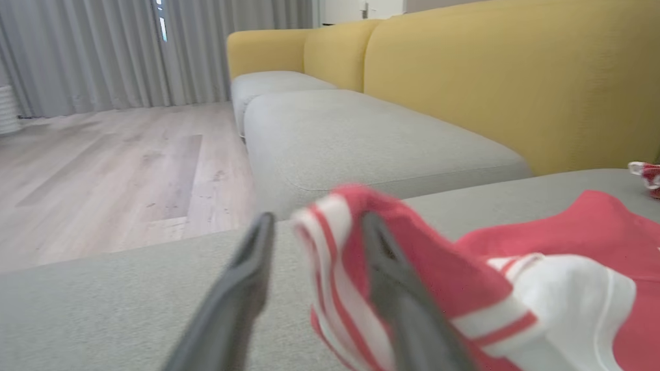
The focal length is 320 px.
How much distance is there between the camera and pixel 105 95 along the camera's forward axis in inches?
120.48

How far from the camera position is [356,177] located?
23.05 inches

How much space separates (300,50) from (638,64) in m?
2.309

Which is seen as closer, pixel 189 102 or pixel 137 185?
pixel 137 185

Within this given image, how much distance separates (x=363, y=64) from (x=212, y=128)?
4.169 ft

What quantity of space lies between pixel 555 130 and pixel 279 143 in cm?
61.1

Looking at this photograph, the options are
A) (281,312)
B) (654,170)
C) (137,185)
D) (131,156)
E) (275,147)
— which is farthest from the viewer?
(131,156)

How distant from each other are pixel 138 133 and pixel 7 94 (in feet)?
3.794

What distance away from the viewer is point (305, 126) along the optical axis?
85.0 cm

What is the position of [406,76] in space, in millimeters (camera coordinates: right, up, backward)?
(288, 409, -1216)

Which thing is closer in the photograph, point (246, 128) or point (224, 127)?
point (246, 128)

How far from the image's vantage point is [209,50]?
3202 millimetres

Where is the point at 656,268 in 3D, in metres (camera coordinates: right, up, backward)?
(0.272, -0.069, -0.259)

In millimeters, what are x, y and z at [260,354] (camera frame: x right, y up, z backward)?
(-46, -112, -203)

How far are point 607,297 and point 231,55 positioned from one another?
109.89 inches

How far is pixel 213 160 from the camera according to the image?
168.0 centimetres

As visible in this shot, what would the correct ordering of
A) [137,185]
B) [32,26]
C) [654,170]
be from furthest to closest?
[32,26]
[137,185]
[654,170]

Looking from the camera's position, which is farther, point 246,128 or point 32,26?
point 32,26

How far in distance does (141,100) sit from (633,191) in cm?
373.1

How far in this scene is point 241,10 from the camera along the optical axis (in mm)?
3149

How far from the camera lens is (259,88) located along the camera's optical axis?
65.28 inches

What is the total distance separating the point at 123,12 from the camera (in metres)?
2.866

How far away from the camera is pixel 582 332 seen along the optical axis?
0.161 meters
